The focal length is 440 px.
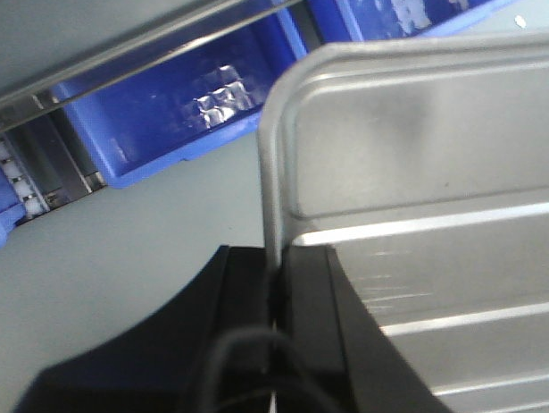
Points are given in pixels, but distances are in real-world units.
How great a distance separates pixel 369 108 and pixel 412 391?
8.5 centimetres

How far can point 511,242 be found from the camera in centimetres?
15.3

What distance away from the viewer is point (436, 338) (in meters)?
0.170

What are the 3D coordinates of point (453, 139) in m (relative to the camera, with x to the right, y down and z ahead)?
(0.055, -0.021, 0.137)

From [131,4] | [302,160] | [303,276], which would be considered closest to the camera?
[303,276]

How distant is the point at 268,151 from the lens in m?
0.114

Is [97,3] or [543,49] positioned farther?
[97,3]

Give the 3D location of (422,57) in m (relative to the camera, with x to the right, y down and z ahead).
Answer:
(0.042, -0.042, 0.124)

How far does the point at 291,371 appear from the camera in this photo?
0.076 m

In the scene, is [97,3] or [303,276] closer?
[303,276]

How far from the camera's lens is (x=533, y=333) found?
17.4cm

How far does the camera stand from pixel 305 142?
133 millimetres

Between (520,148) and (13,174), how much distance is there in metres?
0.871

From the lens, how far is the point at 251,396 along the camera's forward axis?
7.6cm

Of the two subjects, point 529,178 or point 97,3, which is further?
point 97,3

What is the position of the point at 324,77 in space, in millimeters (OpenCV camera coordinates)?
(14, -36, 123)

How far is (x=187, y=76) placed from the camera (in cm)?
78.5

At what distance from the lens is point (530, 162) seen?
146mm

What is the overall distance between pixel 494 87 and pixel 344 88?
4.8cm

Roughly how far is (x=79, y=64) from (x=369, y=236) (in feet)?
0.620

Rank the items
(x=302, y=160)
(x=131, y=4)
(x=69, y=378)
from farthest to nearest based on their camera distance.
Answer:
(x=131, y=4) → (x=302, y=160) → (x=69, y=378)

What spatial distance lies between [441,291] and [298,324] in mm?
91

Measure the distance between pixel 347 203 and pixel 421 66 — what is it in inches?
1.79
